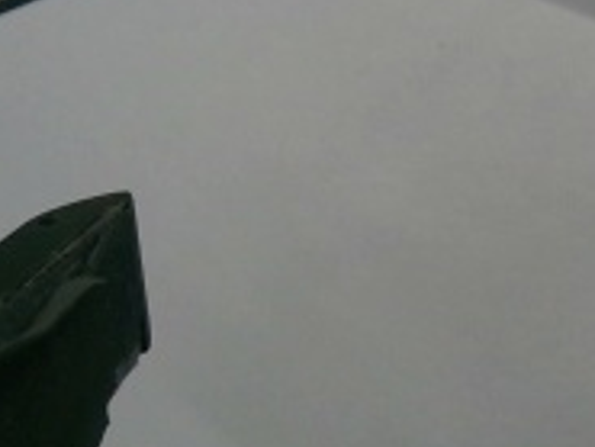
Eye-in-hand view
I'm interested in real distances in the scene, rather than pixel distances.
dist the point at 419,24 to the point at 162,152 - 0.11m.
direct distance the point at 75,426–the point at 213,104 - 0.19m.
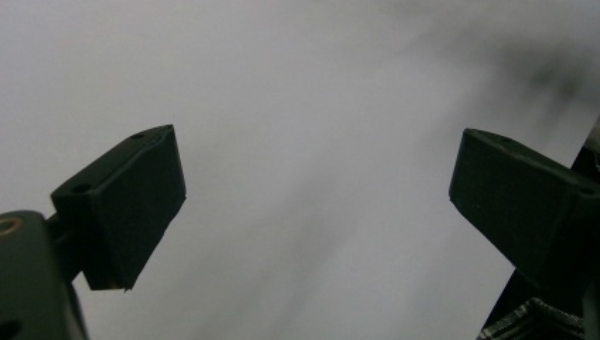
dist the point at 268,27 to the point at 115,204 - 0.26m.
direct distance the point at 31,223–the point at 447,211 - 0.20m.
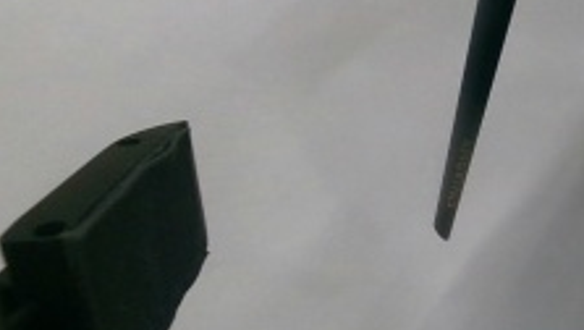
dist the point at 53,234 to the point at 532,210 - 0.18m.
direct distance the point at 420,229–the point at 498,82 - 0.09m.
